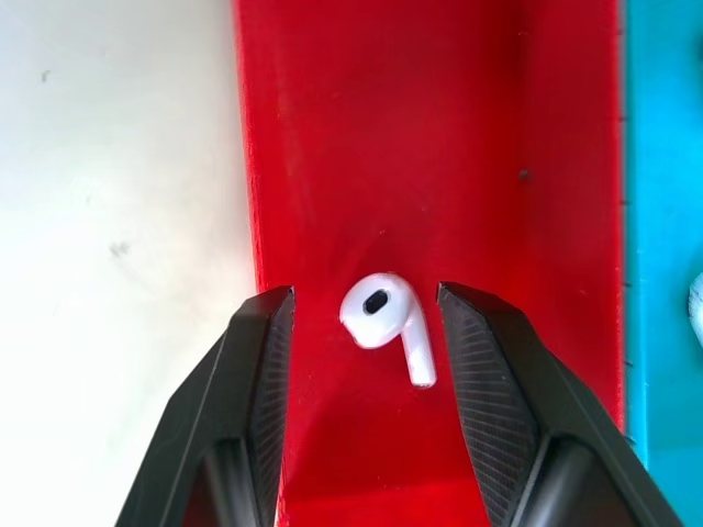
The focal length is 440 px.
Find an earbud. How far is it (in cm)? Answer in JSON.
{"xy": [381, 310], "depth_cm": 10.9}
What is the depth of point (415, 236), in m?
0.12
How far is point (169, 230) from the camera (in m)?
0.12
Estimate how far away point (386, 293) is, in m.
0.11
